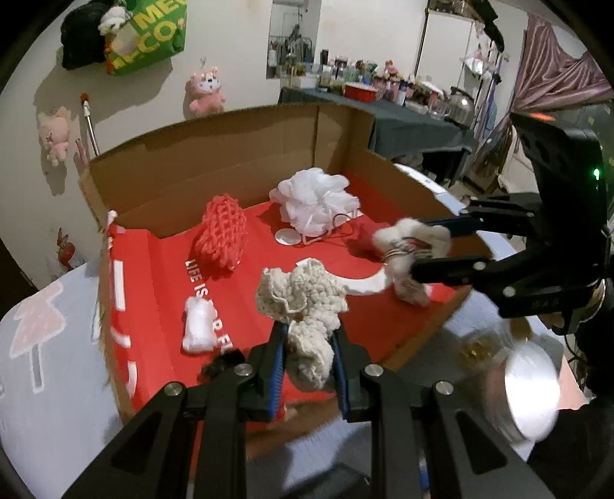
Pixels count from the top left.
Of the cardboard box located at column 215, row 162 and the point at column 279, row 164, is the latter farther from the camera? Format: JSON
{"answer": true}

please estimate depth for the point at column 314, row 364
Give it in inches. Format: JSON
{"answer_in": 3.6}

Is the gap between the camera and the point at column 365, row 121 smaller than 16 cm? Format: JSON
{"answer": false}

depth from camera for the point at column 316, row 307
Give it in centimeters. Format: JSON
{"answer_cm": 10.5}

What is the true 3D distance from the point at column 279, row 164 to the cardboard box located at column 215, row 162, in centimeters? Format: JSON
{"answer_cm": 8.8}

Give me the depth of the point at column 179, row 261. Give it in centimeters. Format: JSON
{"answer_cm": 24.3}

